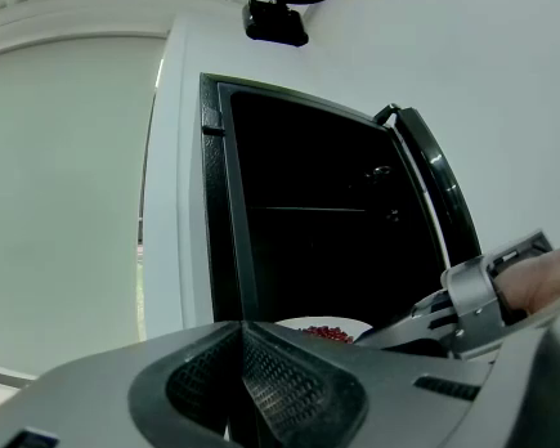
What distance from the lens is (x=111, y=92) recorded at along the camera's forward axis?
0.584 metres

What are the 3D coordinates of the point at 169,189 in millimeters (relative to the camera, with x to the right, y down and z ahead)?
(-312, -101, 491)

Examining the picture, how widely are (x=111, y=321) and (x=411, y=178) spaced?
0.896 meters

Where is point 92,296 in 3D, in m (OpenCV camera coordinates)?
(-0.596, 0.241, 0.424)

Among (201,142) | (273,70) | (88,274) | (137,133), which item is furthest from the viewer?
(273,70)

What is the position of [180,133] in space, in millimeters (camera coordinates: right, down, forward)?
(-326, -316, 570)

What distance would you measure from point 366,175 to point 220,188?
0.392m

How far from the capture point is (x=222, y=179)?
0.170m

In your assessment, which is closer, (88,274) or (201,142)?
(201,142)

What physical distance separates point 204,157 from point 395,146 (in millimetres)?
389

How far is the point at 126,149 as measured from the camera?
23.46 inches

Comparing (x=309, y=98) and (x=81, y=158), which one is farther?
(x=81, y=158)

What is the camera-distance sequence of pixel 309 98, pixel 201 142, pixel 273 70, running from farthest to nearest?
pixel 273 70, pixel 309 98, pixel 201 142

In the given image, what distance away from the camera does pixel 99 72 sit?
557mm

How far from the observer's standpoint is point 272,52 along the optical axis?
973 mm

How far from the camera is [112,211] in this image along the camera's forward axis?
53.4 cm

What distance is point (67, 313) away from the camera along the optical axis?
0.372 m

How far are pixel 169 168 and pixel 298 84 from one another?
2.940ft

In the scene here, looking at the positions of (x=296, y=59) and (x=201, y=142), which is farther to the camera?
(x=296, y=59)

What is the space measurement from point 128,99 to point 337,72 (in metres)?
1.373

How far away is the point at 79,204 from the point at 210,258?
0.751 m

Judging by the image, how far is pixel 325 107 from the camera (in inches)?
11.61

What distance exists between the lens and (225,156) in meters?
0.180
